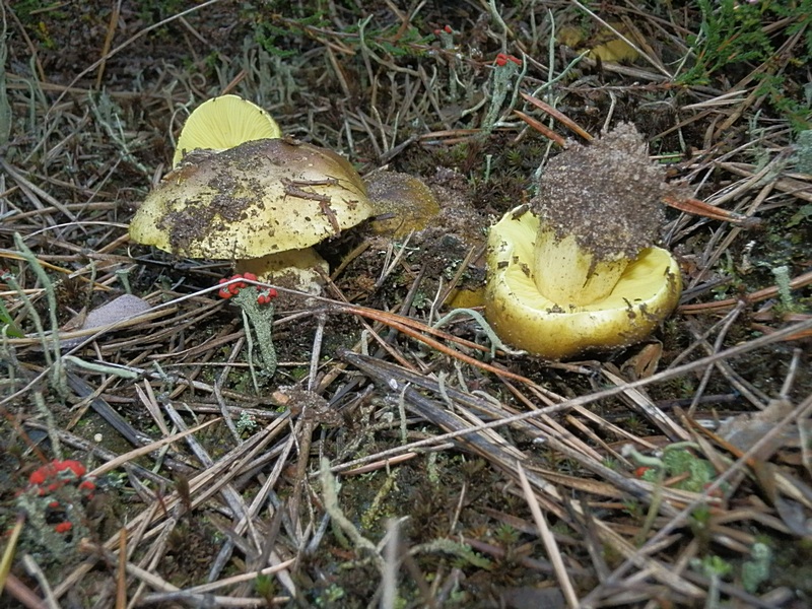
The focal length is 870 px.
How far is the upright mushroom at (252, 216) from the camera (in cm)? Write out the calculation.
Edge pixels: (130, 235), (373, 213)
Physical size ~ 7.9 cm
Apparent size = sqrt((373 - 130)**2 + (235 - 213)**2) = 244 px
Depth = focal length * physical size / apparent size = 870 * 7.9 / 244 = 28.2 cm
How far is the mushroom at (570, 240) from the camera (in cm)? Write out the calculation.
Edge pixels: (619, 124), (617, 348)
Physical size ~ 6.7 cm
Apparent size = sqrt((619 - 617)**2 + (348 - 124)**2) = 224 px
Depth = focal length * physical size / apparent size = 870 * 6.7 / 224 = 26.0 cm
